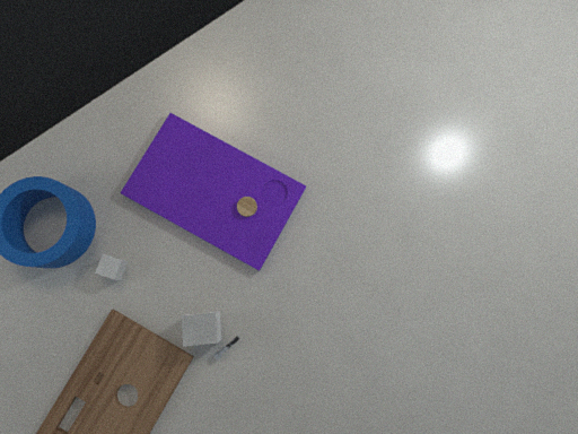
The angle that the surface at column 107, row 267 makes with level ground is 0 deg.
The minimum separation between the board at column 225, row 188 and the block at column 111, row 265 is 0.07m.
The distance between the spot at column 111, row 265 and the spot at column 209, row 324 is 0.14m.
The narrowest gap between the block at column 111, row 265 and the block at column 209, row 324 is 0.09m.
